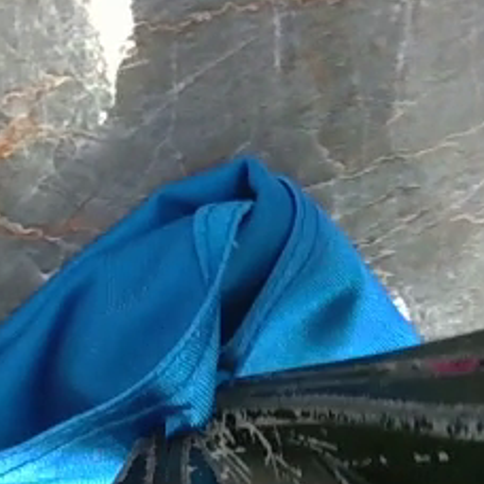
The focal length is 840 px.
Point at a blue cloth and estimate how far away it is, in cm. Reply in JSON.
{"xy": [230, 277], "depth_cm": 14.1}
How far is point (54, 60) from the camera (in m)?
0.131
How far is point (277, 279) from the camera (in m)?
0.147
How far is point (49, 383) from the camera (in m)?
0.145
